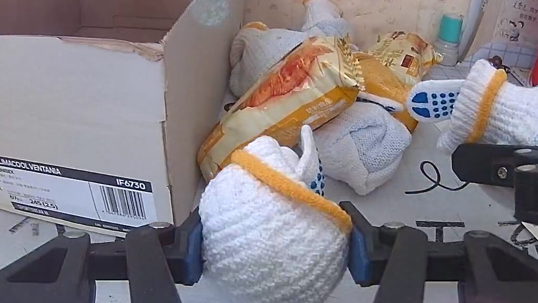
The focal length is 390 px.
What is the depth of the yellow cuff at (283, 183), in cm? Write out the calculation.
Real span ≈ 4.4 cm
Edge pixels: (233, 152), (352, 226)
Apparent span = √((352 − 233)² + (226 − 152)²) = 140 px
Depth = focal length × real span / apparent span = 390 × 4.4 / 140 = 12.3 cm
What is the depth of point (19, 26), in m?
0.333
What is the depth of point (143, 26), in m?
0.465
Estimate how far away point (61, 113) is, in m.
0.161
